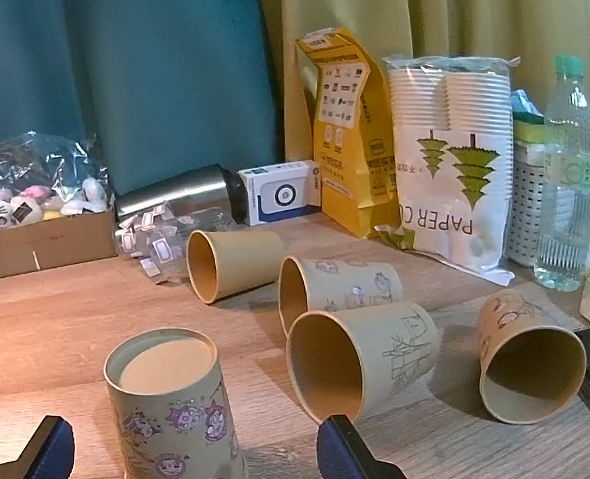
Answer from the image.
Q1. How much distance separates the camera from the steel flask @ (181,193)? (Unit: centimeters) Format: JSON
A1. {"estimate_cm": 54.7}

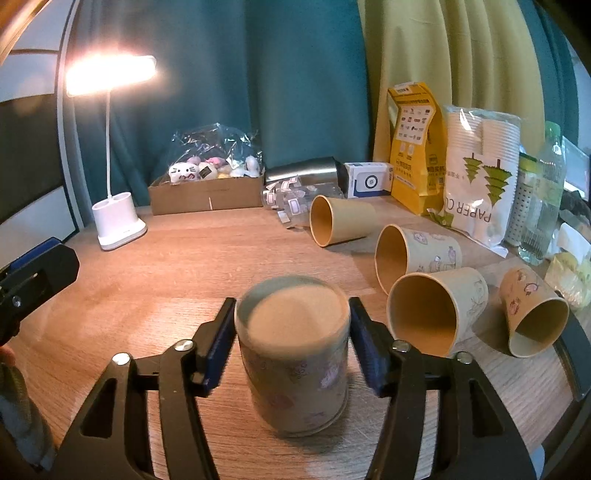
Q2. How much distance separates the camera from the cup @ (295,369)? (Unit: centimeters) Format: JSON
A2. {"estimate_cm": 8.2}

